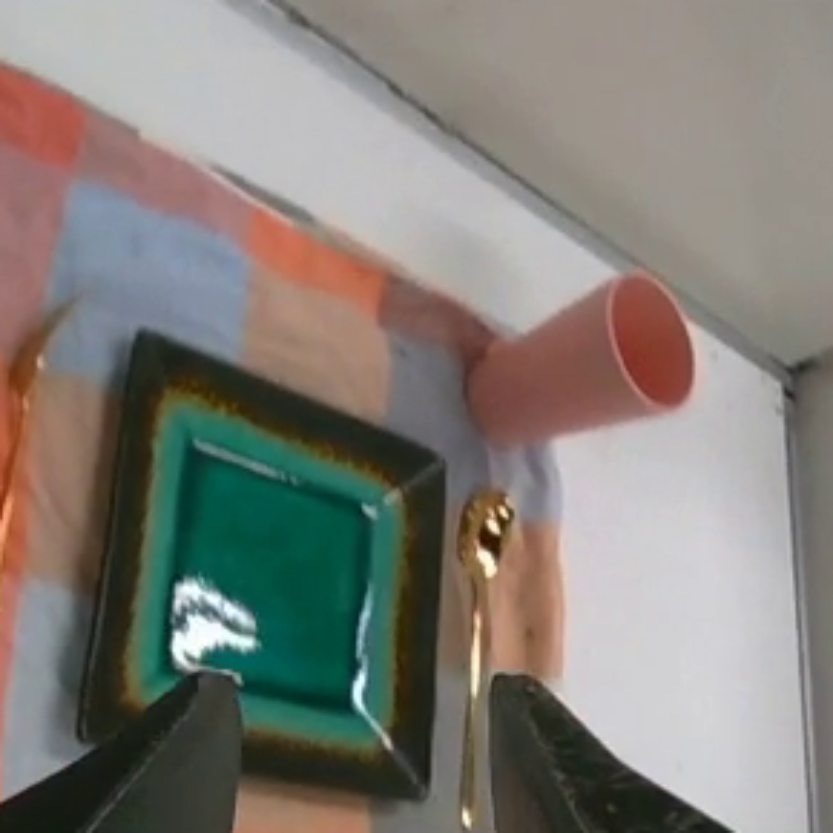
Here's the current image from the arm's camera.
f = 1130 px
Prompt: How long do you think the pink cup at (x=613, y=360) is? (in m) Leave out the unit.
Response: 0.140

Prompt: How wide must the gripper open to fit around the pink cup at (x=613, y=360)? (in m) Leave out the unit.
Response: 0.072

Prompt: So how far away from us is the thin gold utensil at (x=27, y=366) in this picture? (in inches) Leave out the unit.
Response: 20.1

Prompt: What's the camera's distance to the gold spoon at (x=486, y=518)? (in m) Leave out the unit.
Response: 0.696

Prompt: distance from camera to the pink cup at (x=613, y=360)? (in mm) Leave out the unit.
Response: 632

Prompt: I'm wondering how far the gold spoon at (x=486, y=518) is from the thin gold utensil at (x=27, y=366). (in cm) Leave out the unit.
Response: 29.7

